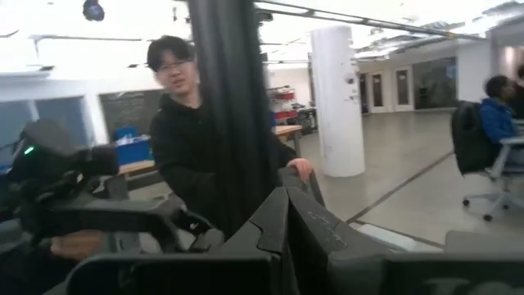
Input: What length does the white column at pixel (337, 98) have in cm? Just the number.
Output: 208
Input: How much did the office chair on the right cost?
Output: The price of the chair cannot be determined from the photo.
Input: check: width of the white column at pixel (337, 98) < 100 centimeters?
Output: Yes
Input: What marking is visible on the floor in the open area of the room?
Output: A dark line runs across the floor.
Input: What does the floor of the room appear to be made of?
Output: The floor appears to be made of smooth concrete.
